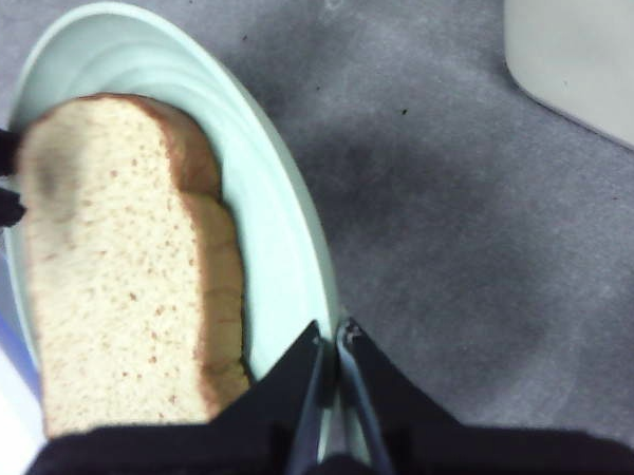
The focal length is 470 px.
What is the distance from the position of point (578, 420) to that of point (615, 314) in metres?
0.054

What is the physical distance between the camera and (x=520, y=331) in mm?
240

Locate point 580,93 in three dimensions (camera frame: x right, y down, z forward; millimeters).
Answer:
(131, -72, 235)

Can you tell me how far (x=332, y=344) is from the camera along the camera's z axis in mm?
117

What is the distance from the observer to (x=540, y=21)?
8.39 inches

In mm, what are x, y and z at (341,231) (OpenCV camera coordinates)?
(15, -4, 293)

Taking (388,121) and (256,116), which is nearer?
(256,116)

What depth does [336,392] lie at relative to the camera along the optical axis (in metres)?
0.118

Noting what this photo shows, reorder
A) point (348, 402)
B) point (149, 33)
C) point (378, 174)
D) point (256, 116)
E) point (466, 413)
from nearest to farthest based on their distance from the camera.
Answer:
point (348, 402) < point (256, 116) < point (149, 33) < point (466, 413) < point (378, 174)

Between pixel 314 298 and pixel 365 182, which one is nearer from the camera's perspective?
pixel 314 298

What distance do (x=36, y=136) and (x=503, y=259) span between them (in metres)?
0.234

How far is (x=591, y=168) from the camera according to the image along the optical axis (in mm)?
252

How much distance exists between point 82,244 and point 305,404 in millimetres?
154

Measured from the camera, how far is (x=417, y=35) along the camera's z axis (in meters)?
0.317

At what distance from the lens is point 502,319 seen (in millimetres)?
244

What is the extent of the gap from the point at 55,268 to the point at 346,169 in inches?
6.75

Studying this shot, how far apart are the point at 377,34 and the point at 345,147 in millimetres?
86

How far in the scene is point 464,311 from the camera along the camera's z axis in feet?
0.828

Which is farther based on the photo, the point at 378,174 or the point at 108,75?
the point at 378,174

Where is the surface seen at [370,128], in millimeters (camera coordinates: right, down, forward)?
(35, -71, 308)

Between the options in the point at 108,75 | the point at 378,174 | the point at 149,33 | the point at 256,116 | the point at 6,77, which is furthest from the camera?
the point at 6,77

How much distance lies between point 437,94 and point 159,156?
19.1cm

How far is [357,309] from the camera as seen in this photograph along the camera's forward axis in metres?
0.273
